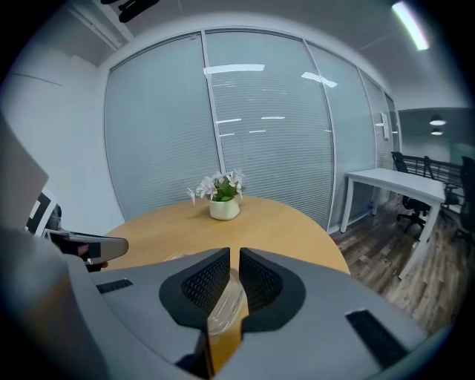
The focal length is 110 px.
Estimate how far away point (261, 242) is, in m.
0.288
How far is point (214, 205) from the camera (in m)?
0.436
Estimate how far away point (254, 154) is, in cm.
81.3
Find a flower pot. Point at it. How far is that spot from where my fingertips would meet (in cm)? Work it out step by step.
Where the fingertips would meet: pixel (229, 246), depth ≈ 10.7 cm
Flower pot: pixel (226, 210), depth ≈ 42.4 cm
Ahead = object depth - fingertip depth = 42.4 - 10.7 = 31.7 cm
Right of the fingertips ≈ -2.9 cm
Down from the fingertips ≈ 1.0 cm
Distance = √(ahead² + right² + down²) = √(31.7² + (-2.9)² + 1.0²) = 31.8 cm
